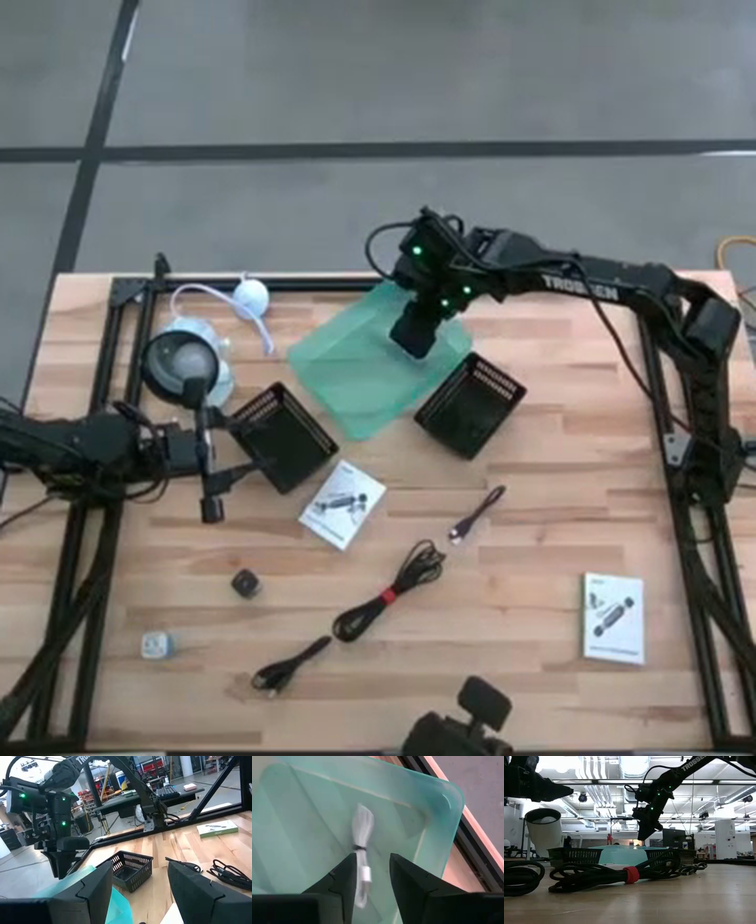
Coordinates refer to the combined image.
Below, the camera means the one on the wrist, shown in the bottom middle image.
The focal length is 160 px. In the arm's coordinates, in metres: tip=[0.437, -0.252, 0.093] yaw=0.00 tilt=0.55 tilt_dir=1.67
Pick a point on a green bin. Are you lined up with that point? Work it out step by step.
Green bin: pixel (292, 810)
Going straight down, the gripper lands at: (373, 863)
Error right in the image ≈ -0.109 m
Error up in the image ≈ 0.070 m
Image right, in the arm's axes = (cos(yaw), sin(yaw)) = (cos(0.00), sin(0.00)) = (1.000, 0.000)
Image up, in the arm's axes = (-sin(yaw), cos(yaw)) = (0.000, 1.000)
Move = error right × image right + error up × image up = -0.109 × (1.000, 0.000) + 0.070 × (0.000, 1.000) = (-0.109, 0.070) m
New position = tip + move = (0.437, -0.252) + (-0.109, 0.070) = (0.328, -0.182) m
Length of the move = √((-0.109)² + 0.070²) = 0.130 m
Lined up (within 0.02 m)? 0.130 ≥ 0.02, so no
